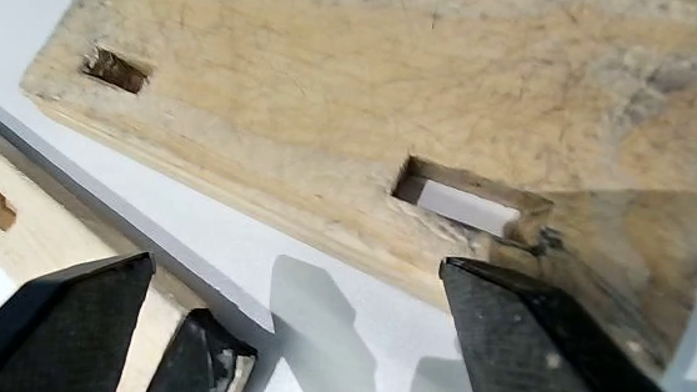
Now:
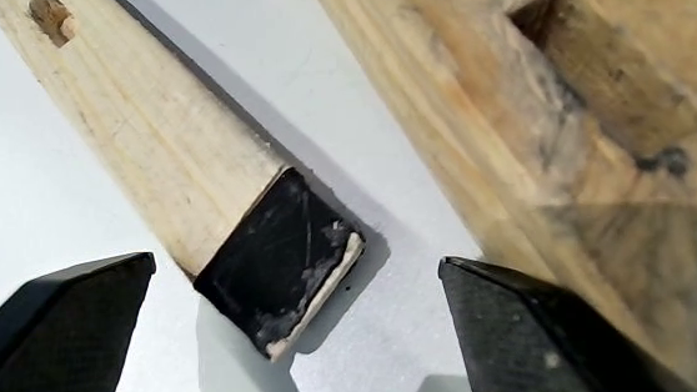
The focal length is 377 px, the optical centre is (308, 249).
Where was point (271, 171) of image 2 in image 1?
[176, 317]
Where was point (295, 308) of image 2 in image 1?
out of view
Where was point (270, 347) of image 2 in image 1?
out of view
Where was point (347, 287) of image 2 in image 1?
[252, 388]
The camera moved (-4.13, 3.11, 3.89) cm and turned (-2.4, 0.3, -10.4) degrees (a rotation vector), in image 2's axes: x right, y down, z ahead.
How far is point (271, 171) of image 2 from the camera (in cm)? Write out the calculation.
Match in image 1: (176, 317)
Lens distortion: small
Without the rotation = (176, 317) rotated by (2.4, -0.3, 10.4) degrees = (166, 276)
Shift in x = 166 − 271 = -105 px
Pixels from centre = 166 − 308 = -142 px
Depth = (focal length × move right − pixels from centre × move ahead) ÷ shift = (377 × (-4.13) − (-142) × 3.89) ÷ (-105) = (-1557.01 − (-552.38)) ÷ (-105) = -1004.63 ÷ (-105) = 9.6 cm
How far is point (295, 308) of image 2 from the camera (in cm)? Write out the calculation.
Match in image 1: out of view, so can't triangulate
Depth ≈ 9.8 cm
